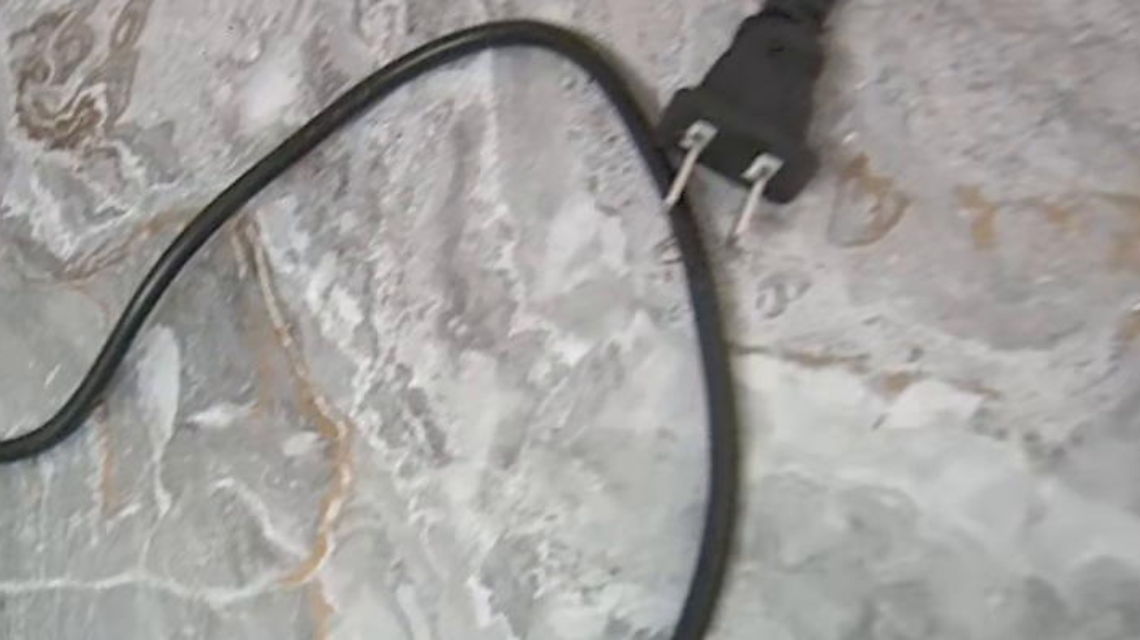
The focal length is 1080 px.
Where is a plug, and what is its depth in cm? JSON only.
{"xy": [739, 116], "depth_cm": 18.7}
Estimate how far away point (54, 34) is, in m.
0.302
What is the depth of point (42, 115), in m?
0.293
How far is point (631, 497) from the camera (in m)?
0.195
